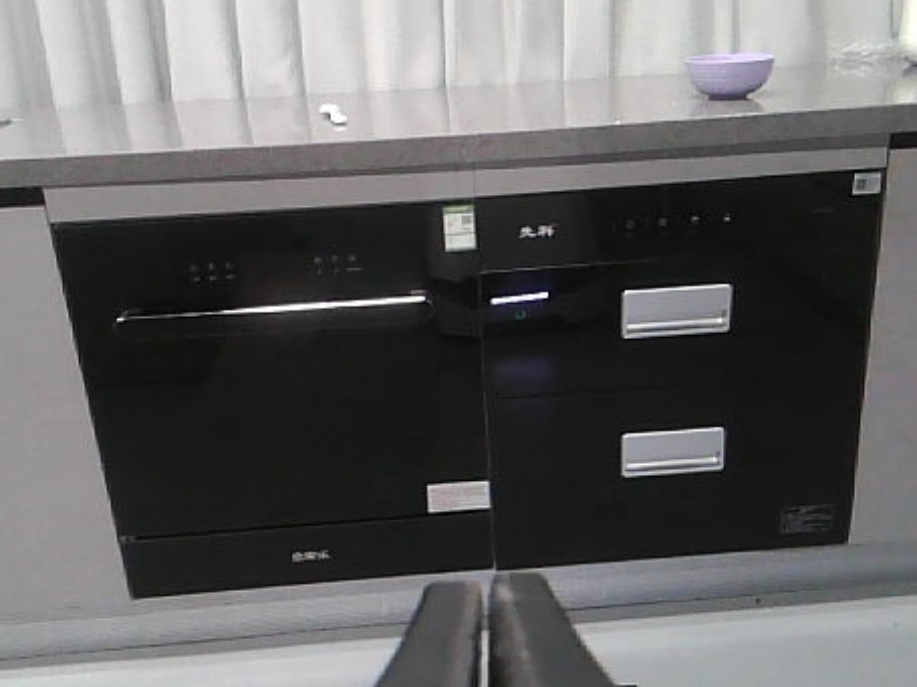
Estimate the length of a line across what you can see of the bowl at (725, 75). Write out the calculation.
Actual span ≈ 11.0 cm
Edges: (690, 75), (766, 75)
Span in pixels = 766 − 690 = 76 px
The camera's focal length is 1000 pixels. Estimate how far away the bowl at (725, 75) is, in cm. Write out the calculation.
Depth = focal length × actual span / span in pixels = 1000 × 11.0 / 76 = 144.7 cm
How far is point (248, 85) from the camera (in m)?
1.913
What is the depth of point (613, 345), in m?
1.497
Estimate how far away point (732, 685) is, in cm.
151.3
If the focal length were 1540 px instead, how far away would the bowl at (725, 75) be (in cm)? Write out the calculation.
Depth = focal length × actual span / span in pixels = 1540 × 11.0 / 76 = 222.9 cm
